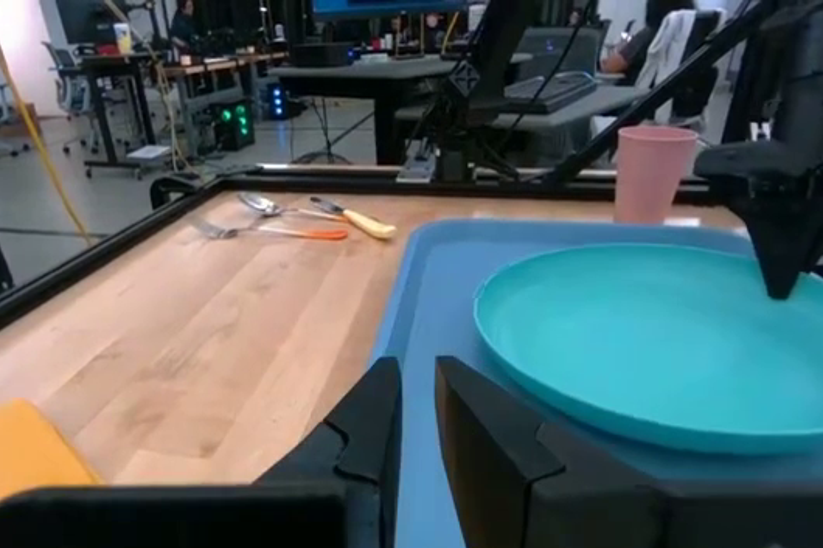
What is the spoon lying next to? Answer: A fork and a knife
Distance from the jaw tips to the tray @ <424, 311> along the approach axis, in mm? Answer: About 313 mm
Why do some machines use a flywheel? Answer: A flywheel stores rotational energy and helps keep the machine's speed steady.
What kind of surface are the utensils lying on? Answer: A light wooden tabletop
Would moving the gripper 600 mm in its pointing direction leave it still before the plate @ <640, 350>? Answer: Nope
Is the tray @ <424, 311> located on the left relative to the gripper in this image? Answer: Nope
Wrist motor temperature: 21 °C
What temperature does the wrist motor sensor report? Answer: 21 °C
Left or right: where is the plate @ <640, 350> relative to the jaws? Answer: Right
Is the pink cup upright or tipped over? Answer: Upright
